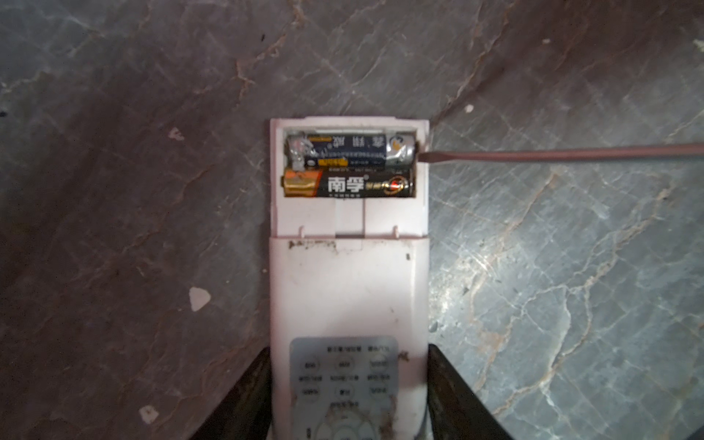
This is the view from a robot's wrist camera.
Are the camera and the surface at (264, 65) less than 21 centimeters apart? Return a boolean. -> true
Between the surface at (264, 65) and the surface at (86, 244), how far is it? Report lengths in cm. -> around 9 centimeters
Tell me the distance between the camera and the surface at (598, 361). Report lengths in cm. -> around 10 centimeters
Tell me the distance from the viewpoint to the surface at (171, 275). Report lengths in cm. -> around 10 centimeters
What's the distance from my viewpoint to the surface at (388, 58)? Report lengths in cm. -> around 9 centimeters
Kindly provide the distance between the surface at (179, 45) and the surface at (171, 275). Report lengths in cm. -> around 8 centimeters
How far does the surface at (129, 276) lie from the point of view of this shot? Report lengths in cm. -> around 10 centimeters
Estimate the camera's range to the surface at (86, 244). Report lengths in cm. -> around 10 centimeters
